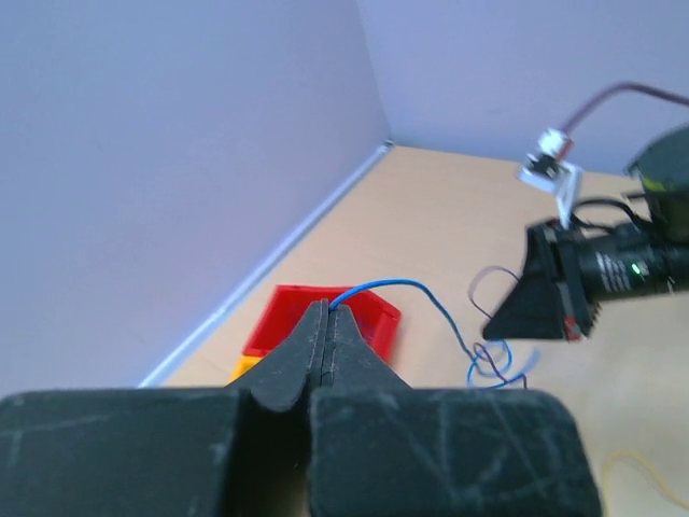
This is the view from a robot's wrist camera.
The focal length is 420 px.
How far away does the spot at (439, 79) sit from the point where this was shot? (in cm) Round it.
80
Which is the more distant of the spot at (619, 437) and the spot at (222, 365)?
spot at (222, 365)
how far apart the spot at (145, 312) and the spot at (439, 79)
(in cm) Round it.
67
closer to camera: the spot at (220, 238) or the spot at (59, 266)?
spot at (59, 266)
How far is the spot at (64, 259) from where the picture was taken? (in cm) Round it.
54
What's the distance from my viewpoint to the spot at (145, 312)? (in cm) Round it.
65
